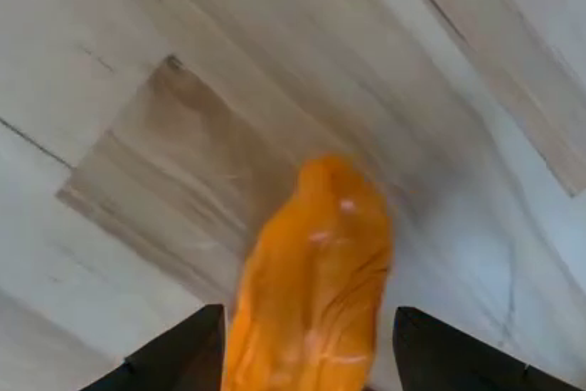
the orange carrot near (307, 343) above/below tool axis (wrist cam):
Down 0.3 centimeters.
